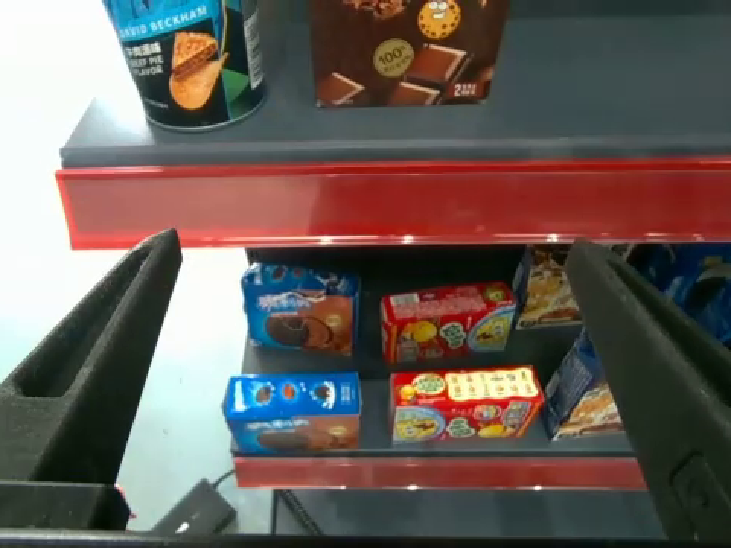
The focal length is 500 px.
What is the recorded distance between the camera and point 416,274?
2.168ft

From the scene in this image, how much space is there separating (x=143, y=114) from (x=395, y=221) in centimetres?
15.1

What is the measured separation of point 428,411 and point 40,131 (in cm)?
186.4

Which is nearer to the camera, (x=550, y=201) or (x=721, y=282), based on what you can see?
(x=550, y=201)

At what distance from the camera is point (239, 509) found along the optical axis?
993mm

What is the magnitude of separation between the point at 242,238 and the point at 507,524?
2.744 feet

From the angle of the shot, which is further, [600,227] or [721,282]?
[721,282]

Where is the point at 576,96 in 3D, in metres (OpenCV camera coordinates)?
(0.111, -0.094, 0.270)

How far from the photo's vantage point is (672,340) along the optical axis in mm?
95

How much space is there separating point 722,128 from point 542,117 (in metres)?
0.084

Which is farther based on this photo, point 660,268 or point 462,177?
point 660,268

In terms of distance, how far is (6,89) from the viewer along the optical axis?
6.153ft

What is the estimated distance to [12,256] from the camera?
1.397m

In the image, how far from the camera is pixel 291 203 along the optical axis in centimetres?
24.9

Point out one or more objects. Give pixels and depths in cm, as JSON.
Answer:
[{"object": "can", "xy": [189, 61], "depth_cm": 22.9}, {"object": "brown box", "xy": [402, 55], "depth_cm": 24.1}]

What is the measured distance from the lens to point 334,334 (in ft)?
2.026

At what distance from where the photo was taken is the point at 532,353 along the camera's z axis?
64.0 cm

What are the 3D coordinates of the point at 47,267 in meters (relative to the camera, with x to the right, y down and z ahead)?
(-0.925, -0.020, 1.377)
